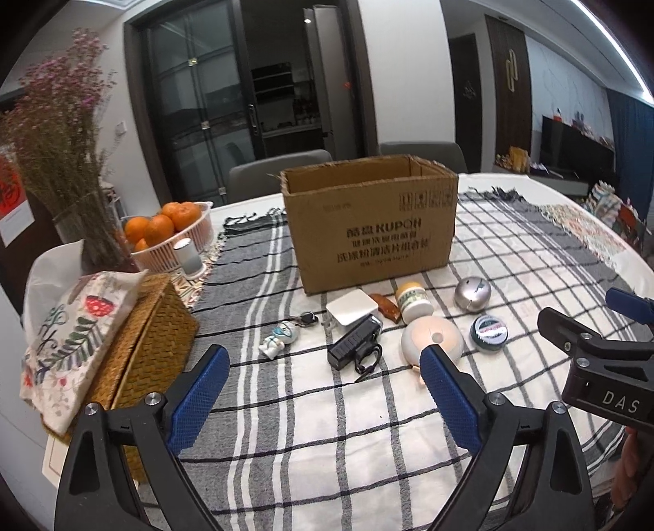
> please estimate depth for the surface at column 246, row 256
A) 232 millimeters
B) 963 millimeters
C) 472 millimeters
C
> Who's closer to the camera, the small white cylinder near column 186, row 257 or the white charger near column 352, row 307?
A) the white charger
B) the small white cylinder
A
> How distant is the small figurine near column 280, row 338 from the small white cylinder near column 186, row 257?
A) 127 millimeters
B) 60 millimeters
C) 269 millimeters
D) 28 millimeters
C
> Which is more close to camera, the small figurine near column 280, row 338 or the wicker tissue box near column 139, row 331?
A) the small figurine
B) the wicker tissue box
B
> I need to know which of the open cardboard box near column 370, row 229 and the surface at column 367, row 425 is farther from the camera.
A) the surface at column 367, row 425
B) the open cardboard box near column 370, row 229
B
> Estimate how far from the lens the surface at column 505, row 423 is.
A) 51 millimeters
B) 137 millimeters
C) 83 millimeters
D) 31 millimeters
A
